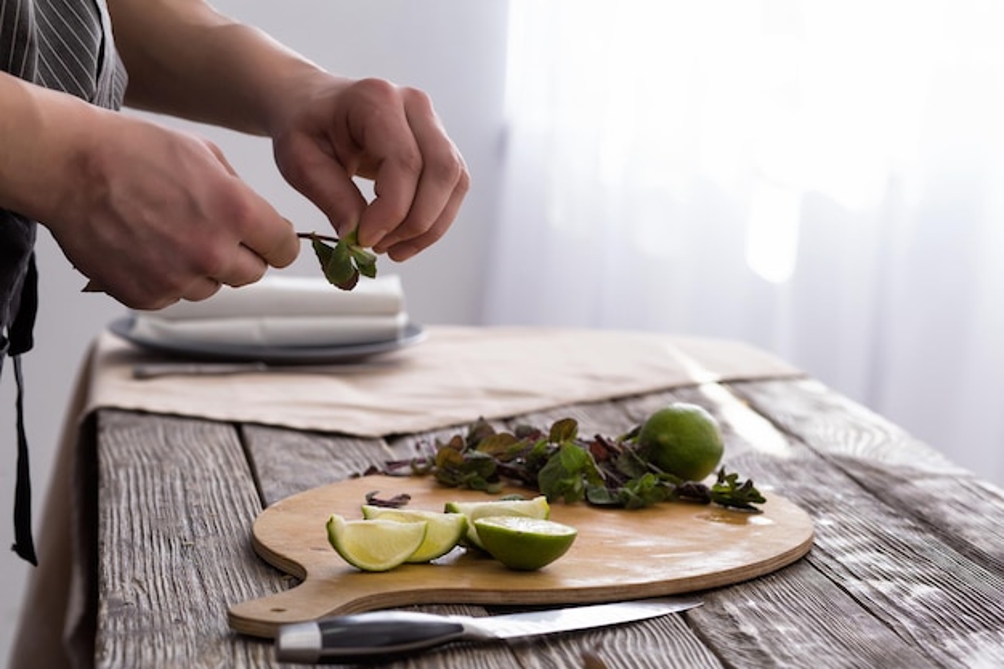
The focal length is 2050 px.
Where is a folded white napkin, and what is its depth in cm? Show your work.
Location: (281, 316)
Edge pixels: (133, 323), (403, 307)
Span in the image = √((403 − 133)² + (323 − 307)²) = 270 px
Real span ≈ 22.4 cm
Depth = focal length × real span ÷ span in the image = 2050 × 22.4 ÷ 270 = 170.1 cm
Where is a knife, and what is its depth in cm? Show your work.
Location: (446, 631)
Edge pixels: (276, 647), (700, 602)
Span in the image = √((700 − 276)² + (647 − 602)²) = 426 px
Real span ≈ 20.6 cm
Depth = focal length × real span ÷ span in the image = 2050 × 20.6 ÷ 426 = 99.1 cm
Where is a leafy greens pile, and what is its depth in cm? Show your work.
Location: (568, 467)
Edge pixels: (388, 464), (764, 499)
Span in the image = √((764 − 388)² + (499 − 464)²) = 378 px
Real span ≈ 23.2 cm
Depth = focal length × real span ÷ span in the image = 2050 × 23.2 ÷ 378 = 125.8 cm
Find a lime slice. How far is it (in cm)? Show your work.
Location: (433, 533)
Edge pixels: (363, 507), (459, 539)
Span in the image = √((459 − 363)² + (539 − 507)²) = 101 px
Real span ≈ 5.5 cm
Depth = focal length × real span ÷ span in the image = 2050 × 5.5 ÷ 101 = 111.6 cm
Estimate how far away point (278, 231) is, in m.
1.07
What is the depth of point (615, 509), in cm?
122.6
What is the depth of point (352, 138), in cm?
124.8
